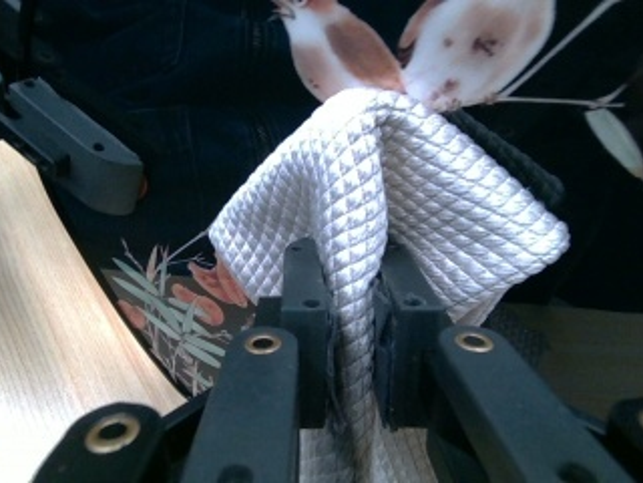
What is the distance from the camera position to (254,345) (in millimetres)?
67

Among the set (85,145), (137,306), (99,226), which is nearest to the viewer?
(85,145)

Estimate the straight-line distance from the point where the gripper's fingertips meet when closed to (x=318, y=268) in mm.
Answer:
27

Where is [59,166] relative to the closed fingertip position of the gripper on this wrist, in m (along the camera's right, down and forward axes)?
(-0.081, -0.028, 0.011)

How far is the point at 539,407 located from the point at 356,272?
3.9 cm

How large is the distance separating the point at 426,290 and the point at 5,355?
220 millimetres

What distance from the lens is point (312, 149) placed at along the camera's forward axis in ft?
0.263

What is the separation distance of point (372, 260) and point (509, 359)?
1.23 inches

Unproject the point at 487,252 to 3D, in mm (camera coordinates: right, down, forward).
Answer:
(33, 2, 88)

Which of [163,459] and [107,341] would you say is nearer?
[163,459]

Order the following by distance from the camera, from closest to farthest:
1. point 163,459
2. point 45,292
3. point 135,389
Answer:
point 163,459 < point 135,389 < point 45,292

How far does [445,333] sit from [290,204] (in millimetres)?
41

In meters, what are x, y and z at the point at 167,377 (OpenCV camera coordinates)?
(-0.069, 0.061, 0.194)

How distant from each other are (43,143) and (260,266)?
0.254 feet

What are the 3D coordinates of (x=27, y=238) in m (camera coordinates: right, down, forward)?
(-0.175, -0.002, 0.252)

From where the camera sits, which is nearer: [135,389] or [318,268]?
[318,268]

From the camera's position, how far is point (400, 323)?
0.240ft

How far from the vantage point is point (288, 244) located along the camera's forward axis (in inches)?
3.79

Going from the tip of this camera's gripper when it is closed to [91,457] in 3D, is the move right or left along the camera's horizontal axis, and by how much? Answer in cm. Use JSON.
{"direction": "left", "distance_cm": 3.1}

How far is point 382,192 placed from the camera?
0.278 ft

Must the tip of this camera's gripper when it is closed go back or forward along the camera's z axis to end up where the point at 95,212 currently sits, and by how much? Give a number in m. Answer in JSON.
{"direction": "forward", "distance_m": 0.025}

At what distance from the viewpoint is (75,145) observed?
12.0 cm

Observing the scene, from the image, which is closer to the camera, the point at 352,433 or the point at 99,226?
the point at 352,433

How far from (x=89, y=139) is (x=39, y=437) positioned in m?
0.142

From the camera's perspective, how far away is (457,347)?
0.067 m

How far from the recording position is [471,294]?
9.3 cm

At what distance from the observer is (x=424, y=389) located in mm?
75
